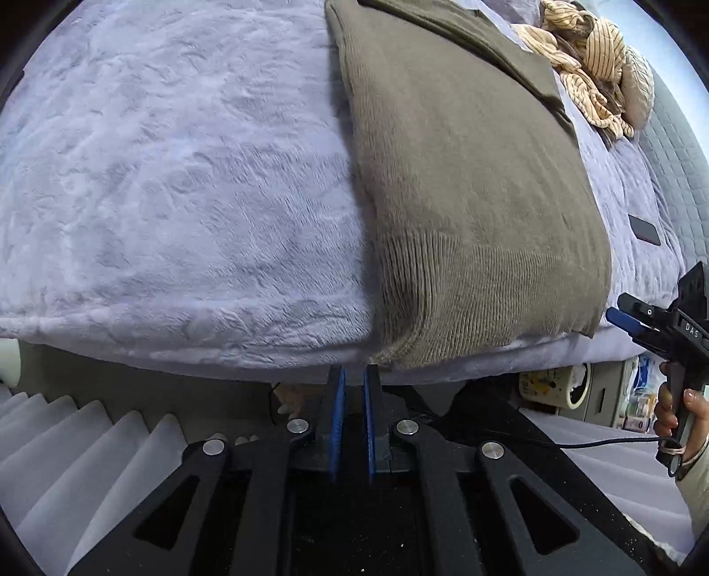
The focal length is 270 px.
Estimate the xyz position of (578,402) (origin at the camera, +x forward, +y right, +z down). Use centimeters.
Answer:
(72.9, 84.7, 38.2)

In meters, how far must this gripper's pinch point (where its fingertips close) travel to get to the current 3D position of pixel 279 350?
0.042

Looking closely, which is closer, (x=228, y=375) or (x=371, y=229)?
(x=371, y=229)

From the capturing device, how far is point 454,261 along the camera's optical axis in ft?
0.436

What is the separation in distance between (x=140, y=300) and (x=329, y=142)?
0.403ft

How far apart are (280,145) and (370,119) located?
2.04 inches

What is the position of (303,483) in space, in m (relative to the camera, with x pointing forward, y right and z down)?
(0.063, -0.015, 0.051)

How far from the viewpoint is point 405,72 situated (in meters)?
0.155

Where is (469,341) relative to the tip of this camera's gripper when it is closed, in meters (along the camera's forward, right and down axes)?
(0.020, 0.067, -0.011)

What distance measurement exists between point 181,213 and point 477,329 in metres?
0.170

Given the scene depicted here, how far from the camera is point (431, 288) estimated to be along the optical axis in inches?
4.92

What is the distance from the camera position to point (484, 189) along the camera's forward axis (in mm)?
161

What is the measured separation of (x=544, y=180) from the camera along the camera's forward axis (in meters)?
0.212

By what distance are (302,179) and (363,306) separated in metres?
0.069

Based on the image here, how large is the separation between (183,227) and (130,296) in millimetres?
42

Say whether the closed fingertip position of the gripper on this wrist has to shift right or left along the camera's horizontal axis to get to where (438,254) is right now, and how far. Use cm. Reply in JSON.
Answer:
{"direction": "right", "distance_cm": 4.0}

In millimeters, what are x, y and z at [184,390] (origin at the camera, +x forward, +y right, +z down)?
(593, -454, 235)

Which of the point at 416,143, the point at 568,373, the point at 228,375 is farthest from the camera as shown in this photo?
the point at 568,373

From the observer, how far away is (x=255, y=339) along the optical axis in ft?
0.418

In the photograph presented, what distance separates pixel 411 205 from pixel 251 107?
10.5 centimetres

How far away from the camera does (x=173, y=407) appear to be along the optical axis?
578 millimetres

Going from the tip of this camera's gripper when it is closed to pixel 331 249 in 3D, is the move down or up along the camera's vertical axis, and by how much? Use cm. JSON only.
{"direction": "up", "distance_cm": 5.9}

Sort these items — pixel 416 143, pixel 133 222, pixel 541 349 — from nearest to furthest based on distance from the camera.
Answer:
pixel 133 222, pixel 416 143, pixel 541 349

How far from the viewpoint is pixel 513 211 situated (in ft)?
0.562

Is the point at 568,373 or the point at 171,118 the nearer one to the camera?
the point at 171,118

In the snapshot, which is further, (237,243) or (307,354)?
(307,354)

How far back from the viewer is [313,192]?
0.119 meters
